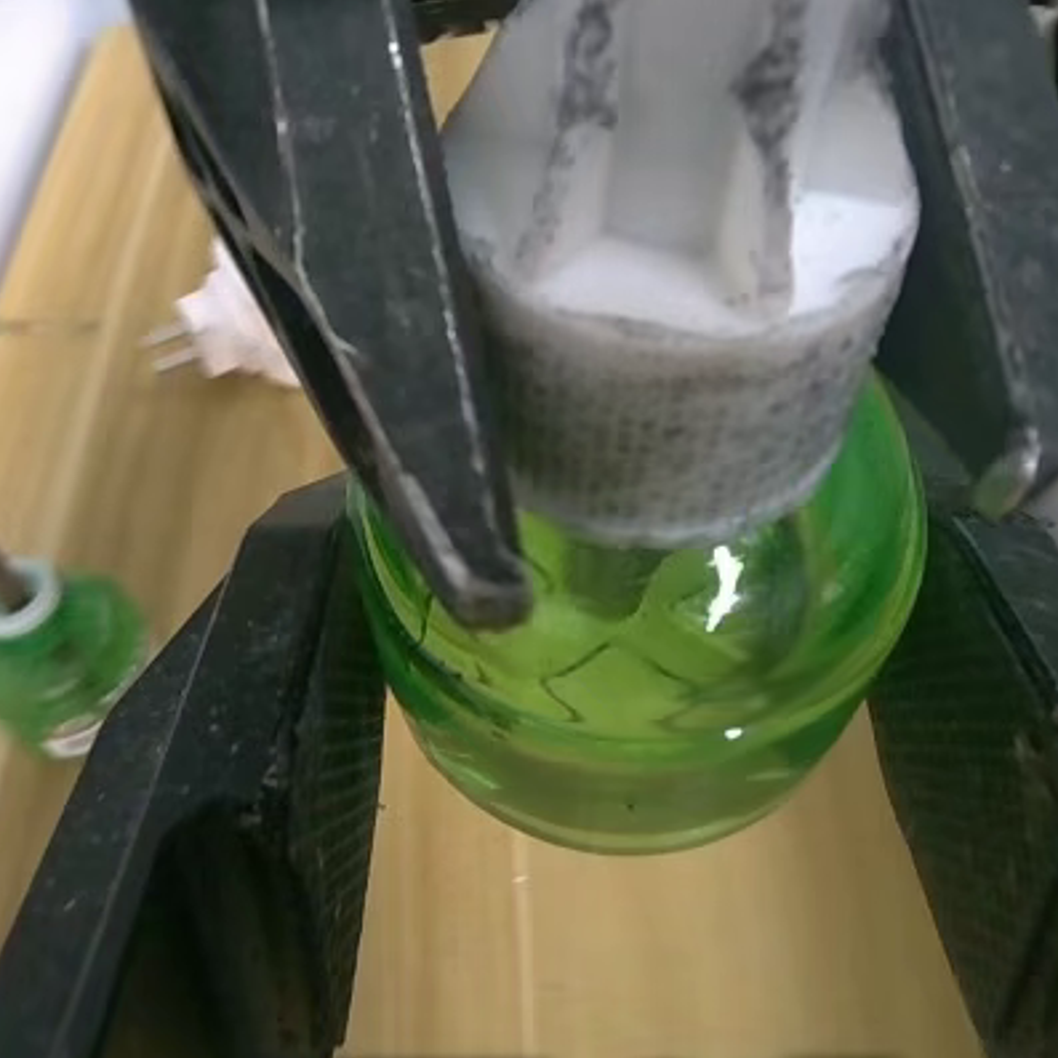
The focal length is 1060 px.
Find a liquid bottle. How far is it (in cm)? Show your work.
Pixel: (651, 648)
Edges: (393, 691), (918, 588)
Size in the image = √((918 − 393)² + (691 − 588)²) = 535 px
Physical size ≈ 3.7 cm
Depth = focal length × physical size ÷ size in the image = 1060 × 3.7 ÷ 535 = 7.3 cm
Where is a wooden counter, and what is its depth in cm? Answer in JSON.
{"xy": [81, 422], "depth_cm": 36.3}
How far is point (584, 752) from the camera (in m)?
0.067
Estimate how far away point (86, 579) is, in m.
0.276
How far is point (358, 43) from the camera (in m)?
0.057
